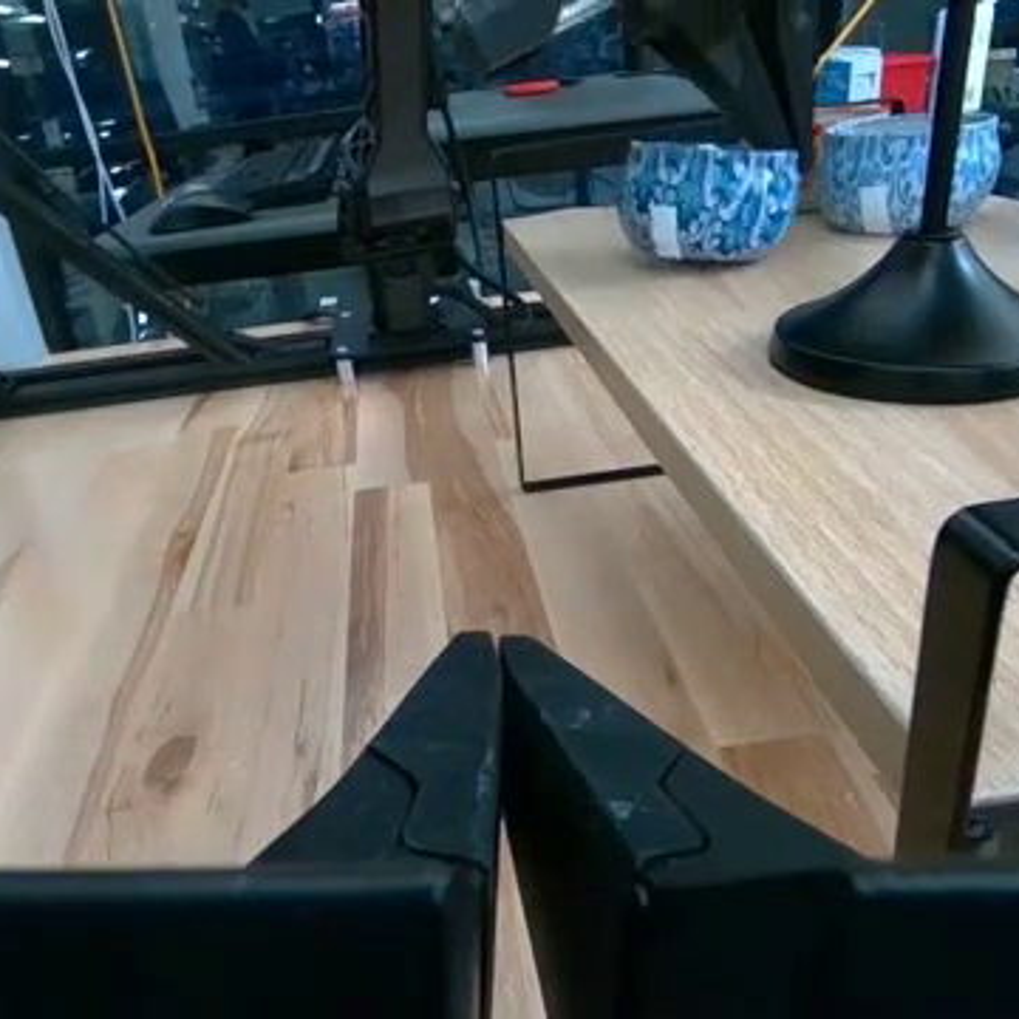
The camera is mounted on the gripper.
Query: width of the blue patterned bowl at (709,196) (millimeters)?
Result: 38 millimetres
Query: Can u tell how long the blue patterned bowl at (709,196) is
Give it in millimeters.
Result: 60 millimetres
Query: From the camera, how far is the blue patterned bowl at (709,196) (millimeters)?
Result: 312 millimetres
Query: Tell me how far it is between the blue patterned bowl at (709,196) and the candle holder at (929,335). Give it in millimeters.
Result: 131 millimetres
